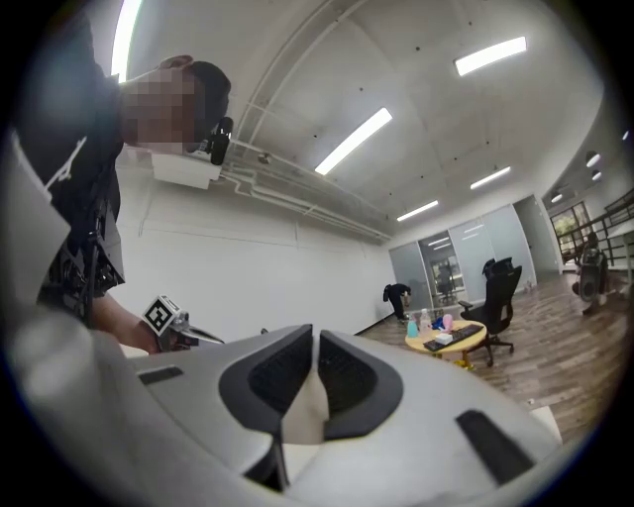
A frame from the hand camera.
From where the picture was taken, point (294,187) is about 3.22 m away.
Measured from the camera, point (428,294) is 4.07 m away.
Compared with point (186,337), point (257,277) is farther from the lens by 2.06 m.
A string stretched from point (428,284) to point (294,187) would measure 4.90 m.
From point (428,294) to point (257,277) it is 4.99 m.
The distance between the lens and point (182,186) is 1.86 m.
